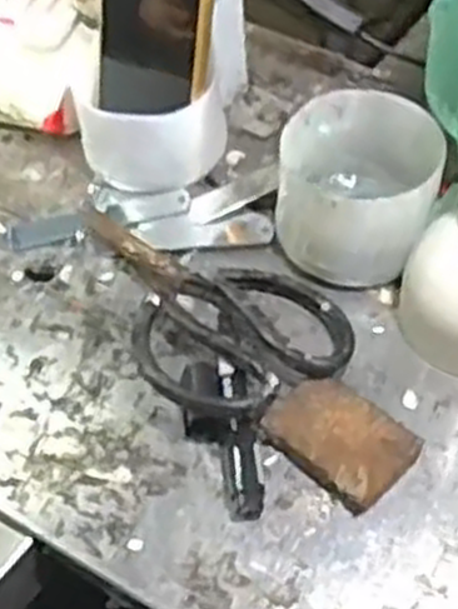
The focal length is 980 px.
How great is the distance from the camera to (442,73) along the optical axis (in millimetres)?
527

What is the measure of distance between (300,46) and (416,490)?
0.359 meters

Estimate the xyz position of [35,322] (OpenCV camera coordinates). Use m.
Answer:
(-0.106, 0.011, 0.550)

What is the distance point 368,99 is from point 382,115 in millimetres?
12

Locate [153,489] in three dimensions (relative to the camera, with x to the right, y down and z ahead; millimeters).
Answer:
(-37, 91, 475)

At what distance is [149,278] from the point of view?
0.545 metres

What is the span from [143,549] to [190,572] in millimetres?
26

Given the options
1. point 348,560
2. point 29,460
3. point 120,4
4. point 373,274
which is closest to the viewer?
point 348,560

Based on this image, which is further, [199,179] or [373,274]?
[199,179]

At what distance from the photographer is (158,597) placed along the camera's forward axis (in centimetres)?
43.8

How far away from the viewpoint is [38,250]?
1.948 ft

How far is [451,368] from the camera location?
19.95 inches

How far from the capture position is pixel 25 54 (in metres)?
0.648

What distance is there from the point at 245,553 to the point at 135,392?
4.38 inches

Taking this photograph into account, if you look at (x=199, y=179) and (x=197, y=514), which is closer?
(x=197, y=514)

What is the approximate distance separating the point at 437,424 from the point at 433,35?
0.199m

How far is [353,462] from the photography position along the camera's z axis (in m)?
0.462

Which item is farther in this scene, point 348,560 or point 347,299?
point 347,299

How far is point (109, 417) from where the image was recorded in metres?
0.506

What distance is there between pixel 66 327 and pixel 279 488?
0.156m

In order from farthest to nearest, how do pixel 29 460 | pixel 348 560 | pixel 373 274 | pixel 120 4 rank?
pixel 120 4 > pixel 373 274 > pixel 29 460 > pixel 348 560

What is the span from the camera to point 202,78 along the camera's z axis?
22.93 inches

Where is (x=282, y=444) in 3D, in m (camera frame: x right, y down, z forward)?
(0.026, 0.069, 0.476)
